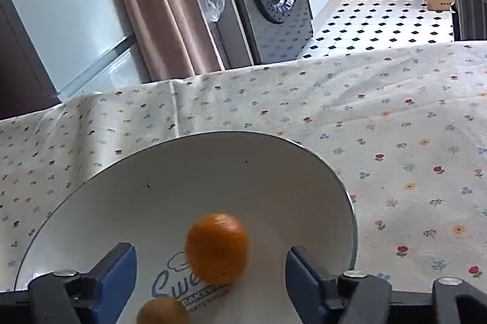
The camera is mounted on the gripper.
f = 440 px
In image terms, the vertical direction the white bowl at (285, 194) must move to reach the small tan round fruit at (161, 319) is down.
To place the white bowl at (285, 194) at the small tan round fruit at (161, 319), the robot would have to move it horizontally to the left in the image.
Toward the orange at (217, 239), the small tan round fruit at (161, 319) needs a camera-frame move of 30 mm right, 41 mm up and 16 mm forward.
